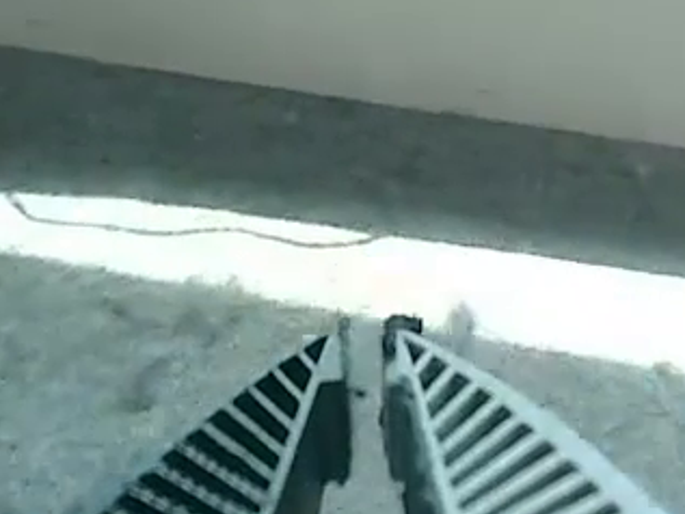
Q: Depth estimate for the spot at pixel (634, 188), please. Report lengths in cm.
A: 46.5 centimetres.
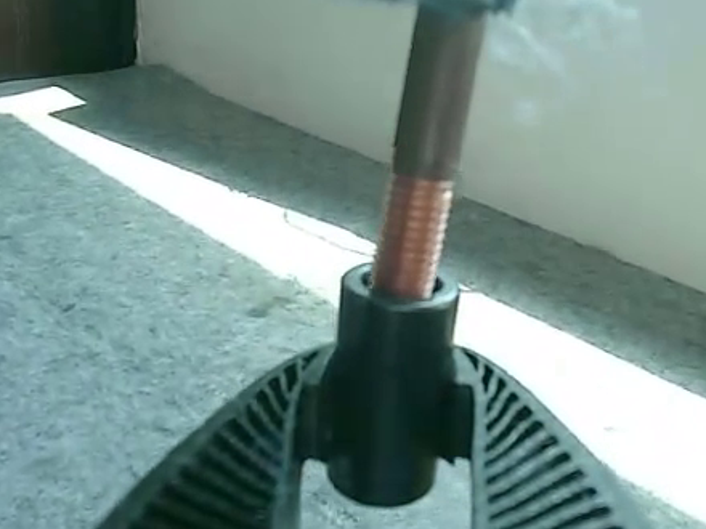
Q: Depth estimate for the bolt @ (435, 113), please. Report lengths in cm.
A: 10.1 centimetres.
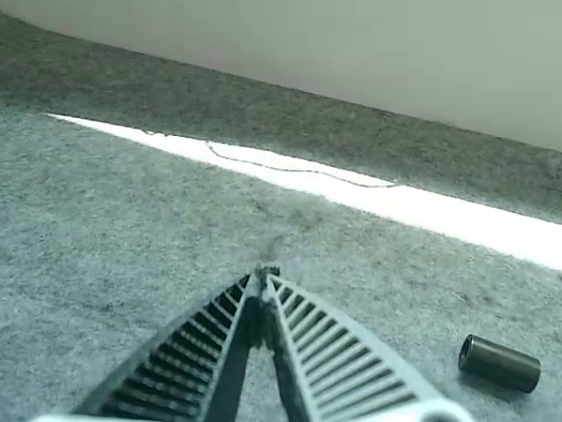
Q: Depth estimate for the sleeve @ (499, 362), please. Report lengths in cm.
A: 23.7 centimetres.
